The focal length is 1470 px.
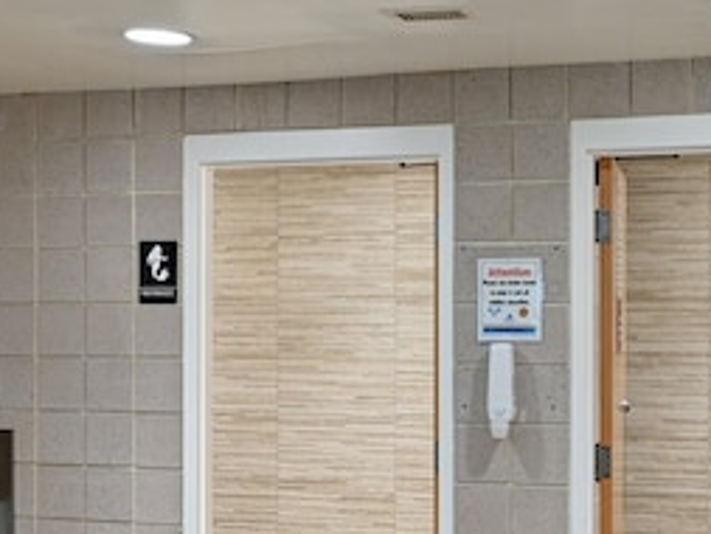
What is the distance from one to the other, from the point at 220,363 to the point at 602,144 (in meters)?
2.73

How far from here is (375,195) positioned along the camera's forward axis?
6478 mm

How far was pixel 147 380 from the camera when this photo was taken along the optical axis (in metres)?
5.04

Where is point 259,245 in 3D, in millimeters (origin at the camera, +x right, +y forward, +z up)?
(-434, 6673, 94)

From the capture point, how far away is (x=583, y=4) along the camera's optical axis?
3681 mm

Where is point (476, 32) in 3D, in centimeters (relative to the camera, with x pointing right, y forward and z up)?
(33, 405, 64)

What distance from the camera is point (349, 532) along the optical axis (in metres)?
6.51

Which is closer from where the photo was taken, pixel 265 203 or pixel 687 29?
pixel 687 29

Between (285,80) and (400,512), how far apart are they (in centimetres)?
235

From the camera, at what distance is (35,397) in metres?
5.16

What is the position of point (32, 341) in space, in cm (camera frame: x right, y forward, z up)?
(-114, 517, -26)

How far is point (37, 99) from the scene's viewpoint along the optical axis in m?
5.18

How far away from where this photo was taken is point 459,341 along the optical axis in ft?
15.3

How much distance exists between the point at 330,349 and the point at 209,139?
181 cm

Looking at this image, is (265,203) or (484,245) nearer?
(484,245)

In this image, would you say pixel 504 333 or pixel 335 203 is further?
pixel 335 203

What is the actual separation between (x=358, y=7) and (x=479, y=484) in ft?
5.51

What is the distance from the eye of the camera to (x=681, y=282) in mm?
6077

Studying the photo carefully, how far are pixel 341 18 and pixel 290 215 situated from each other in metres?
2.81

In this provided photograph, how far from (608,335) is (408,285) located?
186cm

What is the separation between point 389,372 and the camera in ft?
21.2

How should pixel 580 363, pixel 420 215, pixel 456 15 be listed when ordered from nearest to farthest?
pixel 456 15 → pixel 580 363 → pixel 420 215

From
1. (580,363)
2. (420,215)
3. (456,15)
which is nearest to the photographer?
(456,15)
